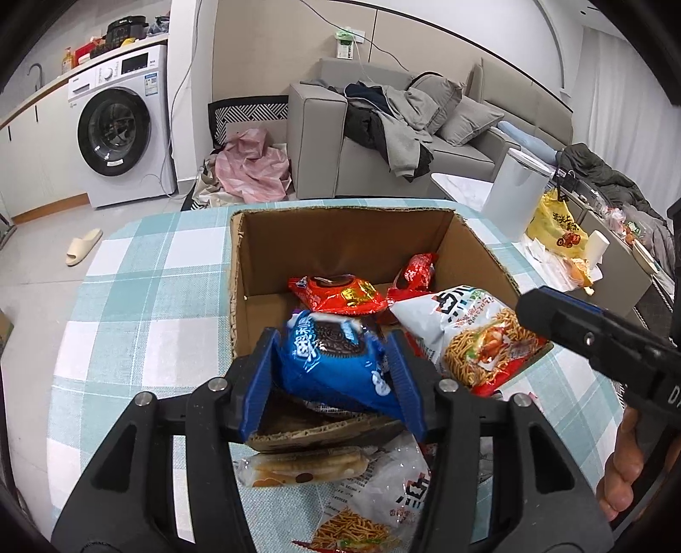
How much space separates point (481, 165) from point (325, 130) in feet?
3.296

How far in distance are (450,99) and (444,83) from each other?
0.109 m

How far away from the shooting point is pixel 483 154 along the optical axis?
148.1 centimetres

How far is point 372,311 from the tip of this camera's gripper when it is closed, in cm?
8.6

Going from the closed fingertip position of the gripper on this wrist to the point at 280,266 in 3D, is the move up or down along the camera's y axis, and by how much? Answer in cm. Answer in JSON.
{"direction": "up", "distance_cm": 3.5}

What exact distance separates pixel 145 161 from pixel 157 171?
9.5 centimetres

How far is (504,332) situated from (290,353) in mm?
115

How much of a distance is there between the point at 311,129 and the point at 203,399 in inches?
44.45

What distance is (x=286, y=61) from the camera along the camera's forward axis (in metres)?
1.343

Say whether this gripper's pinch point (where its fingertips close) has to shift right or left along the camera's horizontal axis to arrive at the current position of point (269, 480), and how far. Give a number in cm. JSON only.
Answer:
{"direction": "left", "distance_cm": 3.2}

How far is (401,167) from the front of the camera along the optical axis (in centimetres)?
113.1

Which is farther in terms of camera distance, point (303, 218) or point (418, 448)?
point (303, 218)

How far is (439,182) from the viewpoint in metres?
0.803

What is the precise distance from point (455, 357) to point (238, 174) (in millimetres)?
1489

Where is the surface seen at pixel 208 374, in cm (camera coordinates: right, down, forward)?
(-10.9, 9.5, 19.8)

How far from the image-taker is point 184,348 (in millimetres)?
212

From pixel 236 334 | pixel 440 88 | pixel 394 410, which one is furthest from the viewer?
pixel 440 88

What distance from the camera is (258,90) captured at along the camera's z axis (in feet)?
4.770

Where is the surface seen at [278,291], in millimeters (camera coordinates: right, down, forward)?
(-53, 24, 255)

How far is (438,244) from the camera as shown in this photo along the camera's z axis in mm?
249

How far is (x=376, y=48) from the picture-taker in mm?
1379

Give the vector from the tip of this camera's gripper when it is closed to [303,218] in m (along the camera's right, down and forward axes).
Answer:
(-0.022, -0.074, 0.074)

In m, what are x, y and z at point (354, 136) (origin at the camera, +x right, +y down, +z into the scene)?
(0.101, -0.581, 1.062)

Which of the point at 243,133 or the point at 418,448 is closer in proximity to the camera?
the point at 418,448

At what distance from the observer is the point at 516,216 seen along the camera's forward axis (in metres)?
0.574

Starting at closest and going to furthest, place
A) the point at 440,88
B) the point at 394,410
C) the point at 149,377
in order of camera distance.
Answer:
the point at 394,410, the point at 149,377, the point at 440,88
